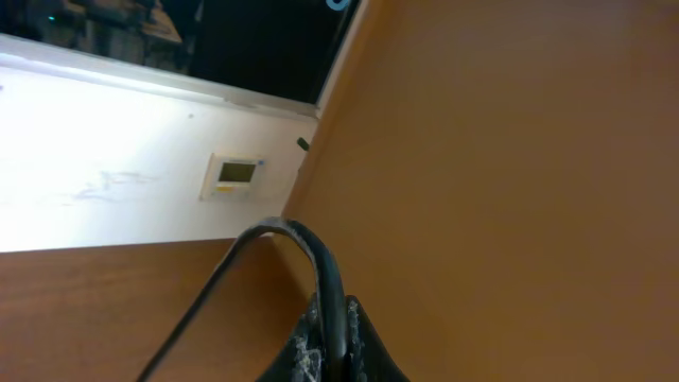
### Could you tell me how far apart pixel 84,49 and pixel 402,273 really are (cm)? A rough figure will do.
Approx. 68 cm

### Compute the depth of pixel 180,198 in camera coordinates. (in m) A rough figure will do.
Approx. 0.77 m

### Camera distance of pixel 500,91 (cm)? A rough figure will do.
Approx. 55 cm

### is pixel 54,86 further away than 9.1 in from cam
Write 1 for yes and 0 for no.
1

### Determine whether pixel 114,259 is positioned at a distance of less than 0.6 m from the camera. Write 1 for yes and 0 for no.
0

